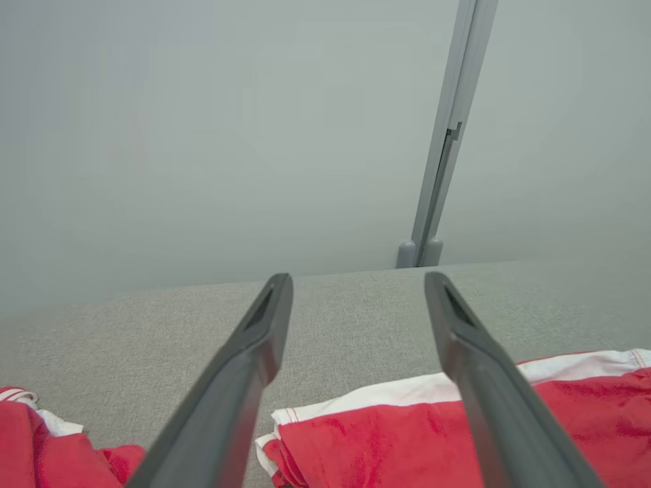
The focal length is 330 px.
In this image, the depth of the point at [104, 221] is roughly 61.4 centimeters.
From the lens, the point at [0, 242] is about 60.7 centimeters away.
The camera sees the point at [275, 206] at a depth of 64.7 centimeters.
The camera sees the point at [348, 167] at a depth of 62.4 centimeters.
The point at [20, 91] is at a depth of 48.5 centimeters.
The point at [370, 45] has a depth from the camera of 51.3 centimeters.
